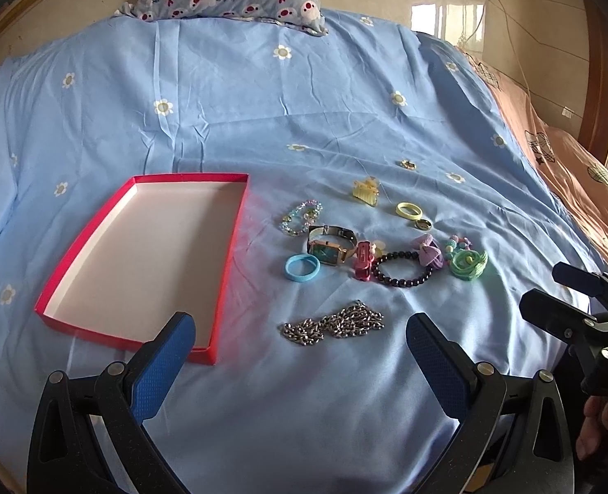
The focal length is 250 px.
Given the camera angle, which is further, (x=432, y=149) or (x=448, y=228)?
(x=432, y=149)

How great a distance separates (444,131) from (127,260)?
0.758 meters

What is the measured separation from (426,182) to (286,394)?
382mm

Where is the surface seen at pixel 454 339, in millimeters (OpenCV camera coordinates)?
(126, 78, 175)

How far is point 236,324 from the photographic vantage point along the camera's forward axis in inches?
8.06

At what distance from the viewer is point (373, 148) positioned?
506 millimetres

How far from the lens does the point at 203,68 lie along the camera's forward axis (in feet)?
1.488

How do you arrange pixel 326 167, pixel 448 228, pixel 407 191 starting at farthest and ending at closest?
pixel 326 167 > pixel 407 191 > pixel 448 228

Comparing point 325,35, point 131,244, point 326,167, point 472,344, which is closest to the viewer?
point 472,344

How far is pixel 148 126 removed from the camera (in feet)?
1.436

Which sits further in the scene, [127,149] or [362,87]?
[362,87]

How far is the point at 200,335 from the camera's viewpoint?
19.3cm

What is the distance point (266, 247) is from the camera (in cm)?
28.1

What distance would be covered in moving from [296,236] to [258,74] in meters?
0.462

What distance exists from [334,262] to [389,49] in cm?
69.8

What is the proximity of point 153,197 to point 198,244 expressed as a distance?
15.3cm

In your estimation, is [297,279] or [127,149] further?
[127,149]

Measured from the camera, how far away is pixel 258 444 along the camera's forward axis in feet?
0.413

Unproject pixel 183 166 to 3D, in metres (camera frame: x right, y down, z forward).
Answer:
(-0.235, -0.155, 0.435)

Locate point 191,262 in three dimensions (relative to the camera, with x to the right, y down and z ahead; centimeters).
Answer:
(-12.2, 1.7, 25.6)

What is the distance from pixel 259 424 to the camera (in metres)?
0.138

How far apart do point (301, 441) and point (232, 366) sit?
77mm

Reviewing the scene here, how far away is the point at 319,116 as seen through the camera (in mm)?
537
